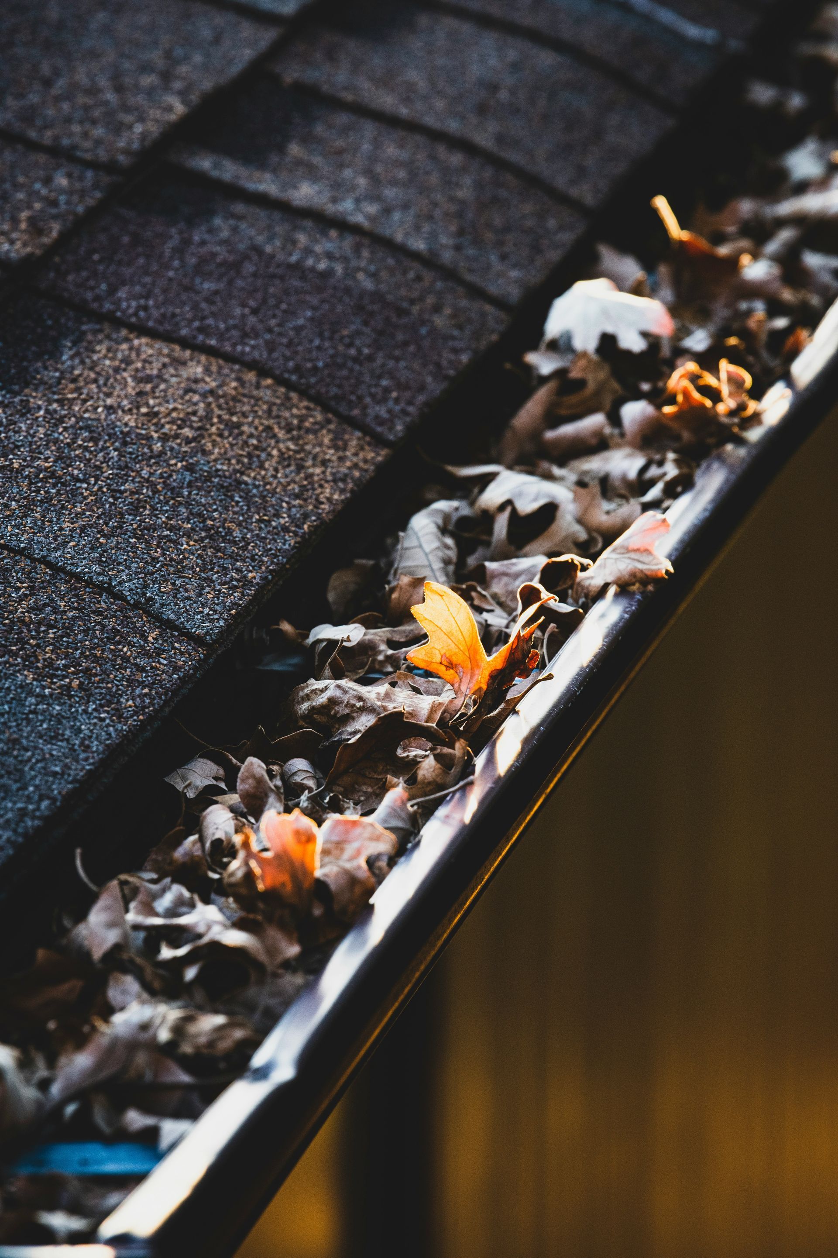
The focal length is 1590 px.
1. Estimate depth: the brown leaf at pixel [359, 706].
approx. 61.3 centimeters
